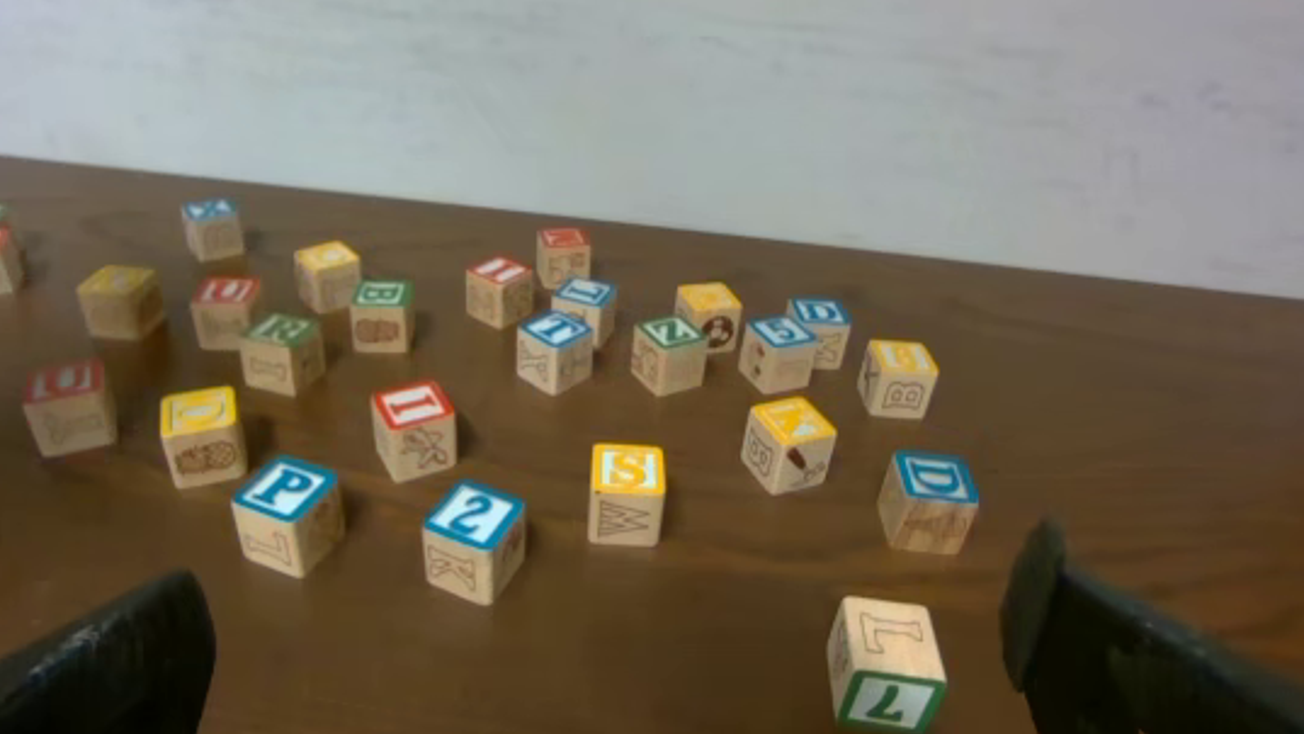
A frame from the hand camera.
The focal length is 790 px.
The cube at [882, 650]: how wide (mm)? Roughly is fine.
Answer:
36mm
